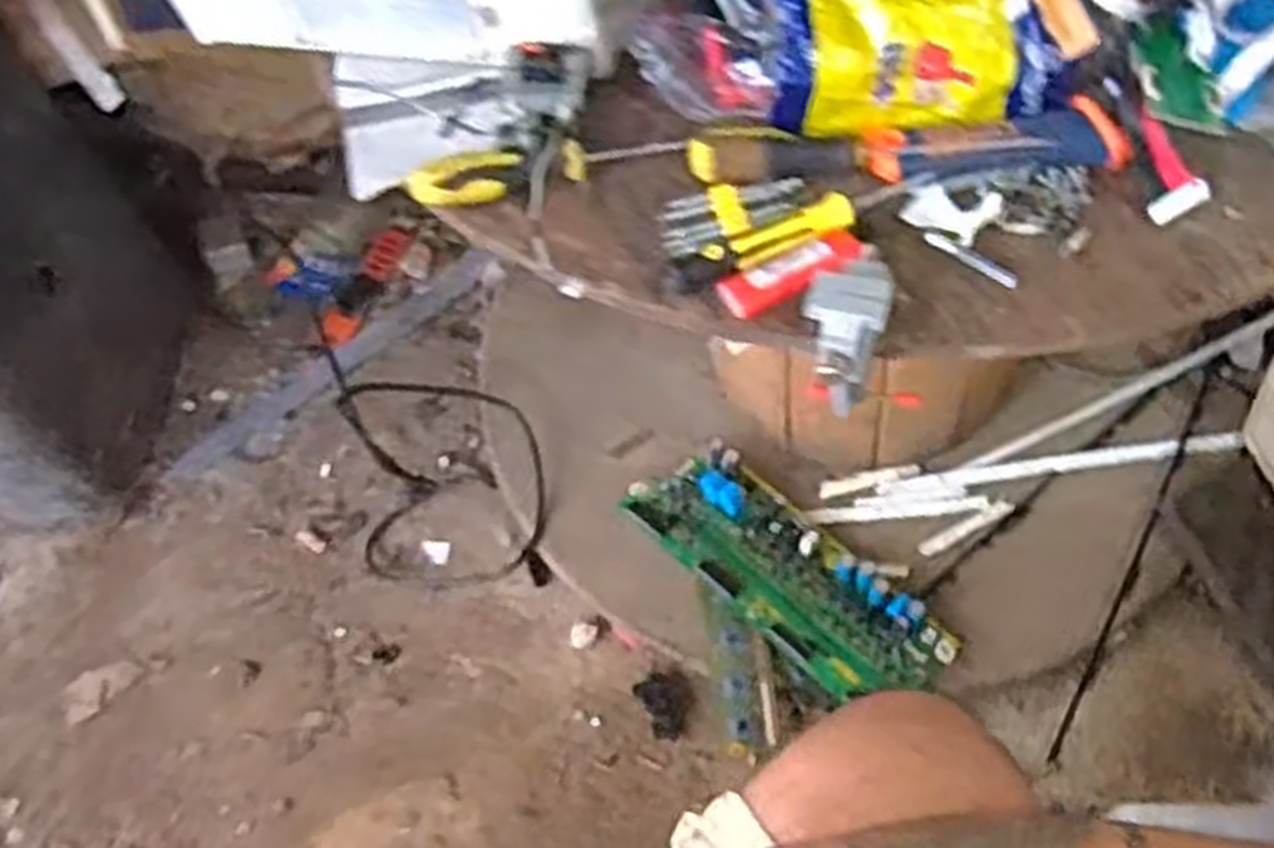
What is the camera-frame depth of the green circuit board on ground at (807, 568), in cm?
97.0
